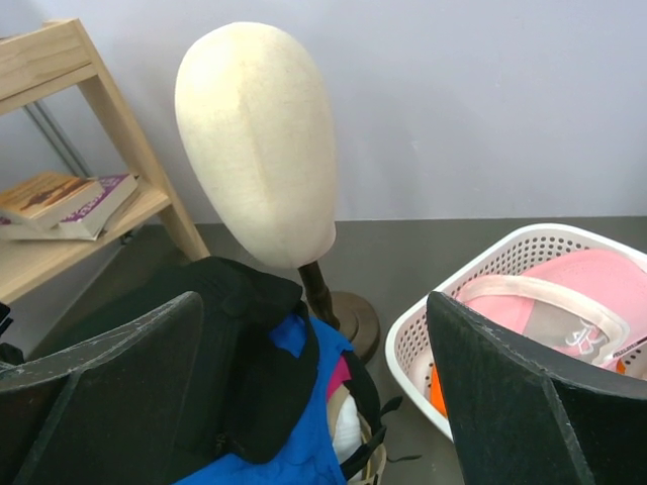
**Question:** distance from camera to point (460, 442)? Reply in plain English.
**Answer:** That's 11.3 cm.

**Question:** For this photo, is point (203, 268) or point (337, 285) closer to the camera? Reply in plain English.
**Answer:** It looks like point (203, 268) is nearer.

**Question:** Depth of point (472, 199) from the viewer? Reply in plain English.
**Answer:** Roughly 74.5 cm from the viewpoint.

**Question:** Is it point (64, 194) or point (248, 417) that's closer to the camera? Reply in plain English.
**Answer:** Point (248, 417), it seems.

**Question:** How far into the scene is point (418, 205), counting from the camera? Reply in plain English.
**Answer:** I'd say 78.4 cm.

